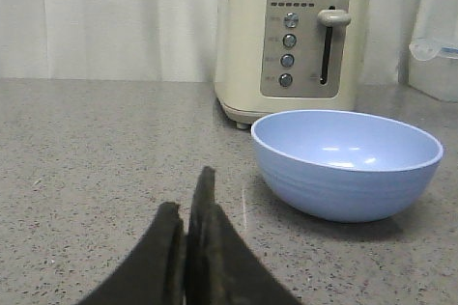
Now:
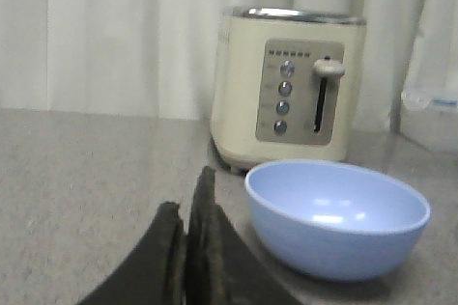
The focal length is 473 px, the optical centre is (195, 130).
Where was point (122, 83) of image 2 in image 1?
[123, 48]
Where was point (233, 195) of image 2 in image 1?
[240, 149]
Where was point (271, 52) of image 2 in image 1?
[273, 4]
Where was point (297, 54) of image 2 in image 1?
[300, 5]
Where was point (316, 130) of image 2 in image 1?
[323, 82]
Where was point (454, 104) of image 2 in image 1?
out of view
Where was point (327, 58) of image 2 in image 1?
[331, 8]
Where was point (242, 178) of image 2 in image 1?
[248, 130]
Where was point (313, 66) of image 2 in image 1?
[318, 15]
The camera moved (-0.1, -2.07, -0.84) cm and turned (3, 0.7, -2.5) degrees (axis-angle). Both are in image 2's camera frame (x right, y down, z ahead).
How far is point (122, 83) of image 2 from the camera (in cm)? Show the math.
Match in image 1: (123, 48)
Lens distortion: small
With the camera's turn undone = (123, 48) rotated by (-3, -0.7, 2.5) degrees = (121, 70)
Disparity in y = 70 - 83 = -13 px
Pixels from centre = 70 - 130 = -60 px
Depth = (focal length * move down - pixels from centre * move ahead) / disparity = (473 * (-2.07) - (-60) * (-0.84)) / (-13) = (-979.11 - 50.4) / (-13) = -1029.51 / (-13) = 79.2 cm
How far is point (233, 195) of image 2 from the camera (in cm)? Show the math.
Match in image 1: (240, 149)
Lens distortion: small
With the camera's turn undone = (240, 149) rotated by (-3, -0.7, 2.5) degrees = (233, 176)
Disparity in y = 176 - 195 = -19 px
Pixels from centre = 176 - 130 = 46 px
Depth = (focal length * move down - pixels from centre * move ahead) / disparity = (473 * (-2.07) - 46 * (-0.84)) / (-19) = (-979.11 - (-38.64)) / (-19) = -940.47 / (-19) = 49.5 cm
